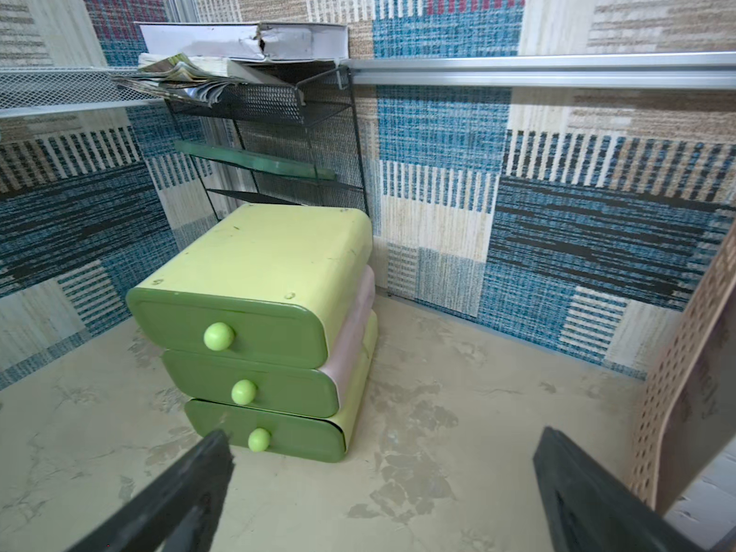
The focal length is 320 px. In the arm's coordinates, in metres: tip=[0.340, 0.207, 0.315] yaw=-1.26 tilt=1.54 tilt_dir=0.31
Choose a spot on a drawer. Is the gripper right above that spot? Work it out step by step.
Drawer: at (261, 281)
Going straight down, the gripper lands: below the picture
Gap right in the picture: about -0.120 m
Gap up in the picture: about 0.200 m
Picture right, in the arm's axes = (cos(yaw), sin(yaw)) = (cos(-1.26), sin(-1.26)) = (0.306, -0.952)
Picture up, in the arm's axes = (-sin(yaw), cos(yaw)) = (0.952, 0.306)
Move = gap right * picture right + gap up * picture up = -0.120 * (0.306, -0.952) + 0.200 * (0.952, 0.306) = (0.154, 0.175) m
Goal = tip + move = (0.340, 0.207) + (0.154, 0.175) = (0.494, 0.382) m
Distance to move = sqrt(0.154^2 + 0.175^2) = 0.233 m
Lined up (within 0.02 m)? 0.233 >= 0.02, so no
